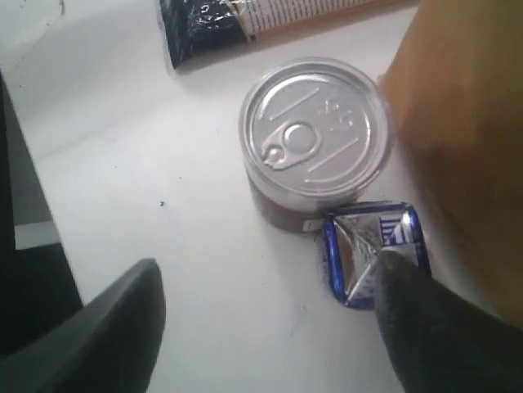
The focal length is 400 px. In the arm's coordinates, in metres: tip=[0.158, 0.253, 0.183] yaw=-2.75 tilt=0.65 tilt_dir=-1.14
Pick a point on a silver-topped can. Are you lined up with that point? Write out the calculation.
Silver-topped can: at (315, 119)
Spot straight below the gripper: (263, 297)
Offset right in the picture ~ 0.024 m
Offset up in the picture ~ 0.083 m
Picture right, in the arm's axes = (cos(yaw), sin(yaw)) = (cos(-2.75), sin(-2.75)) = (-0.924, -0.382)
Picture up, in the arm's axes = (-sin(yaw), cos(yaw)) = (0.382, -0.924)
Move = offset right * picture right + offset up * picture up = 0.024 * (-0.924, -0.382) + 0.083 * (0.382, -0.924) = (0.010, -0.086) m
Goal = tip + move = (0.158, 0.253) + (0.010, -0.086) = (0.168, 0.167) m
Length of the move = sqrt(0.010**2 + (-0.086)**2) = 0.087 m
Lined up (within 0.02 m)? 0.087 >= 0.02, so no
